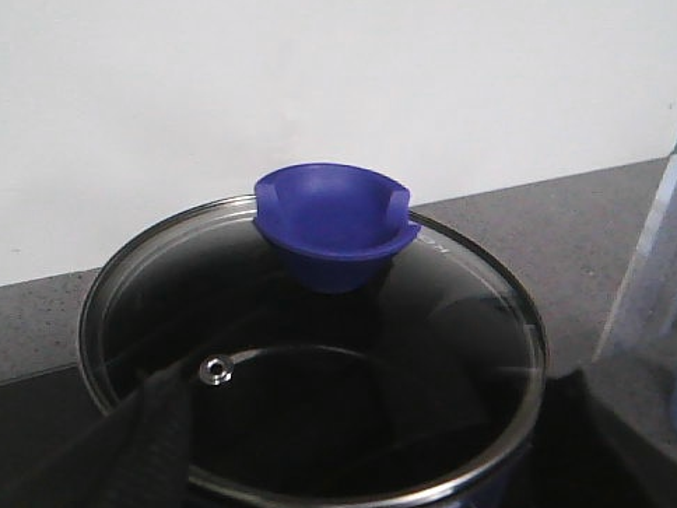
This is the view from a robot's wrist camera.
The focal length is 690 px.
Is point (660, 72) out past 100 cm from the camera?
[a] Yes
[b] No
b
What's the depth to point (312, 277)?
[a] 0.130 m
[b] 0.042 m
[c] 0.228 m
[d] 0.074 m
c
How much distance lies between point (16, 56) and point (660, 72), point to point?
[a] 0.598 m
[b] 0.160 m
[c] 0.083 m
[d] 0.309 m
a
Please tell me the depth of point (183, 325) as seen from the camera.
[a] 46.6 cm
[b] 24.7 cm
b
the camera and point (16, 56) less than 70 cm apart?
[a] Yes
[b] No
a
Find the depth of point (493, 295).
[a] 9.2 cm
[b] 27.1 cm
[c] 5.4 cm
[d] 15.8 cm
b
